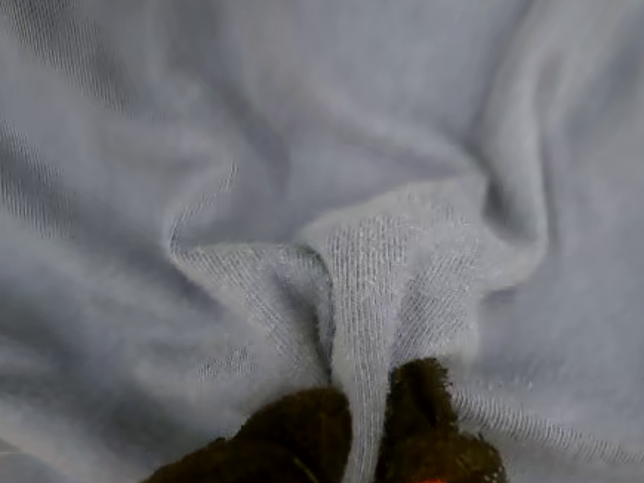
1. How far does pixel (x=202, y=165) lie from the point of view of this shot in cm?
13 centimetres
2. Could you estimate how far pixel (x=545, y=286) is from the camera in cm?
12 centimetres
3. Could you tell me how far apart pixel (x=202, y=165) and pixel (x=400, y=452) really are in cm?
8 centimetres
